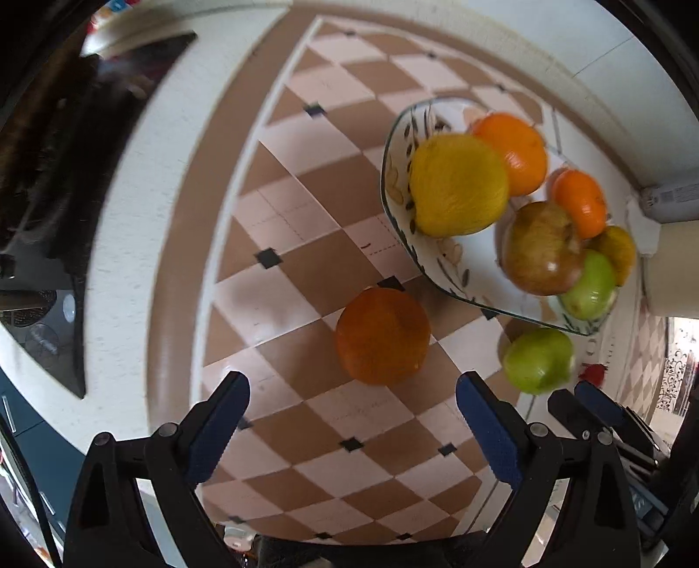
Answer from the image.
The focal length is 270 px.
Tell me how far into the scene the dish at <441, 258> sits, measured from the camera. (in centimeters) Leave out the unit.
16.8
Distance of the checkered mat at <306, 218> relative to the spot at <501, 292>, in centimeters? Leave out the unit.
14.6
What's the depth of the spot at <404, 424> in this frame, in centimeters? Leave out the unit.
18.3
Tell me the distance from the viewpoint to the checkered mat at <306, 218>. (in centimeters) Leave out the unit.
17.0
